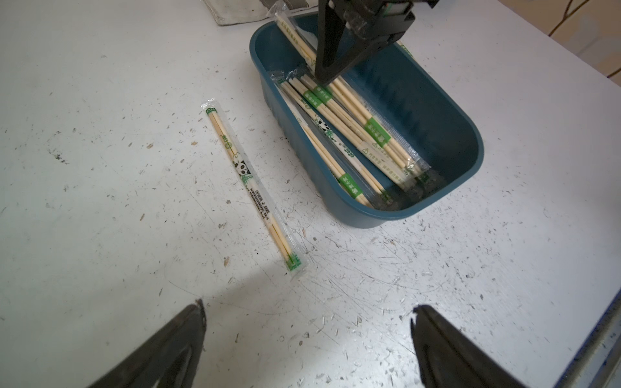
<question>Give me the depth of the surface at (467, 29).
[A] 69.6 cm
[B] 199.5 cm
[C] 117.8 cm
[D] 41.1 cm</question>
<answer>D</answer>
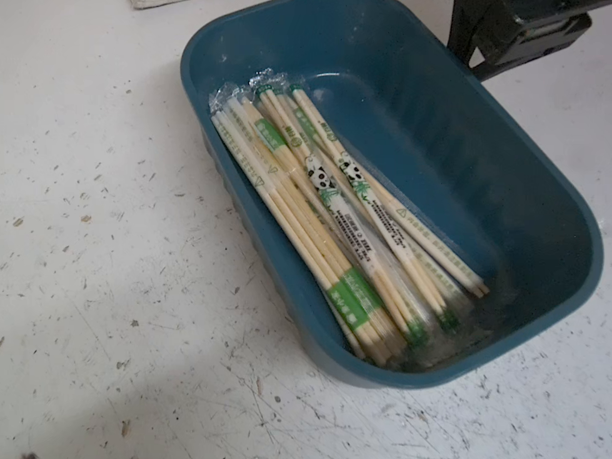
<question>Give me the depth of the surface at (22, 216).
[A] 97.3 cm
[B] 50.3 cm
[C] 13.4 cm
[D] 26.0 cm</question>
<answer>D</answer>
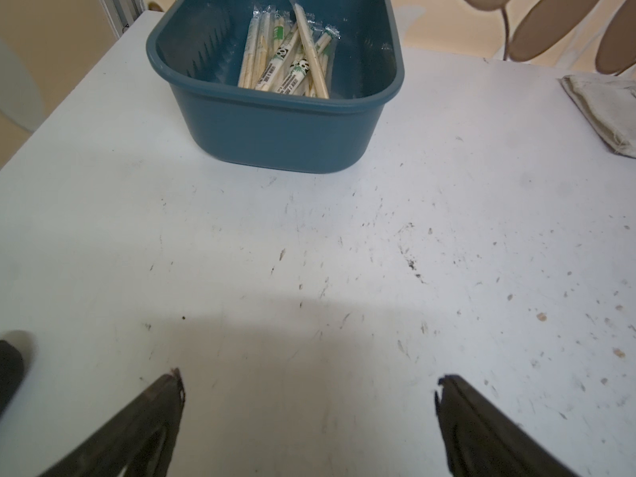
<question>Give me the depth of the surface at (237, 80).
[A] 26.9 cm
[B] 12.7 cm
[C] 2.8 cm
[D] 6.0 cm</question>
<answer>A</answer>
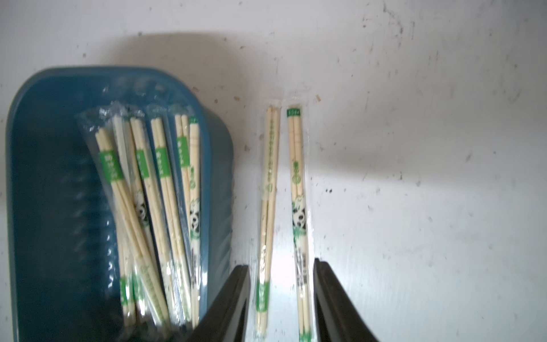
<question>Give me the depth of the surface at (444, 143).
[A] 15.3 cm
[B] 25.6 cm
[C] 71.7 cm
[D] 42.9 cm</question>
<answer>A</answer>
